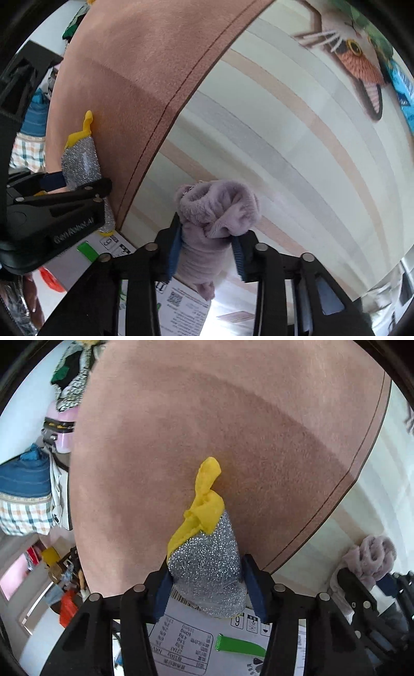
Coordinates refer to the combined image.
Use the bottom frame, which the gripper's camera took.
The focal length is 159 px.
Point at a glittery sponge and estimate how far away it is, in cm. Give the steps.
Pixel: (207, 570)
Edges: (167, 548), (233, 534)
Apparent size = sqrt((233 - 167)^2 + (548 - 534)^2) = 67 px
Actual size: about 4.1 cm
Distance = focal length * actual size / apparent size = 159 * 4.1 / 67 = 9.7 cm
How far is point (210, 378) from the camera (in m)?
0.066
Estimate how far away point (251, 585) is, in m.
0.088
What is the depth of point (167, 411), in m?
0.080
